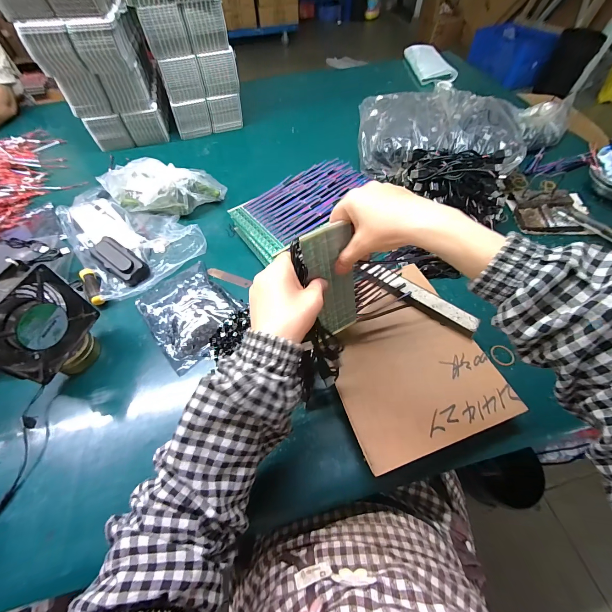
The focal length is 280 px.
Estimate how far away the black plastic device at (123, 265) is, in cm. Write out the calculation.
Edges: (94, 244), (146, 280)
True span: about 11.5 cm
Span in pixels = sqrt((146 - 94)^2 + (280 - 244)^2) = 63 px
Depth = focal length * true span / span in pixels = 280 * 11.5 / 63 = 51.1 cm
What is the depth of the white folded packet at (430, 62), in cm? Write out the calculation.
Edges: (414, 44), (451, 82)
True span: about 18.4 cm
Span in pixels = sqrt((451 - 414)^2 + (82 - 44)^2) = 53 px
Depth = focal length * true span / span in pixels = 280 * 18.4 / 53 = 97.2 cm
